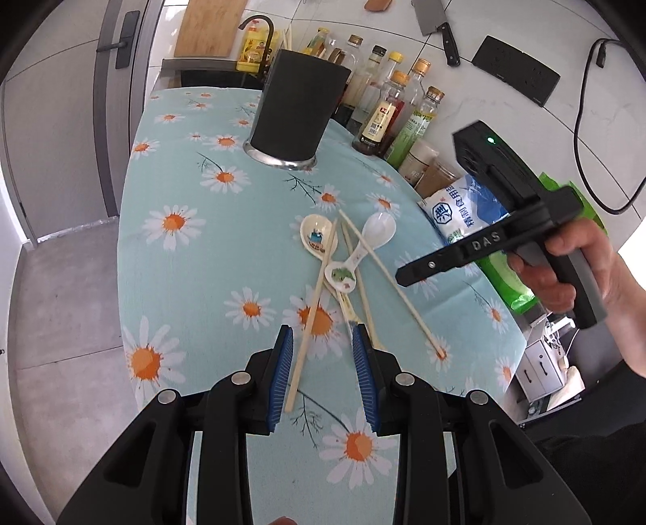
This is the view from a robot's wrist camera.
Operator: the depth at the spot at (x=467, y=249), in metres? Number only.
Robot: 0.157
Operator: the depth at the spot at (x=199, y=279), in metres? Number only.
Robot: 0.180
Operator: the depth at the spot at (x=328, y=252), in metres? Number only.
Robot: 0.238
